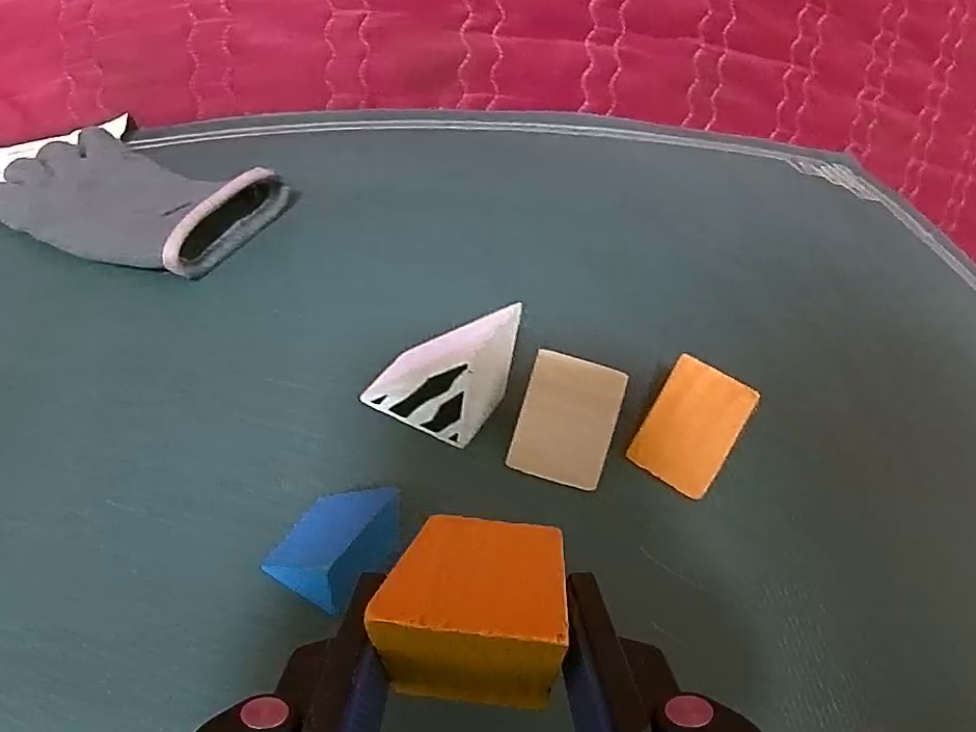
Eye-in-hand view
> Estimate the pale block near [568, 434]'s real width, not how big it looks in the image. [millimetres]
Roughly 30 millimetres.
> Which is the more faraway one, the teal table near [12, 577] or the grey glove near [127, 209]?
The grey glove.
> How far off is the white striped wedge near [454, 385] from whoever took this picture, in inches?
It's roughly 7.4 inches from the lens.
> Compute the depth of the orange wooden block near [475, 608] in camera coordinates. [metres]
Roughly 0.097 metres.
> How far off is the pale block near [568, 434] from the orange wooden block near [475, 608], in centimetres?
10.7 centimetres or so.
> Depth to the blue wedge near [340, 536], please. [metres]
0.153 metres, roughly.
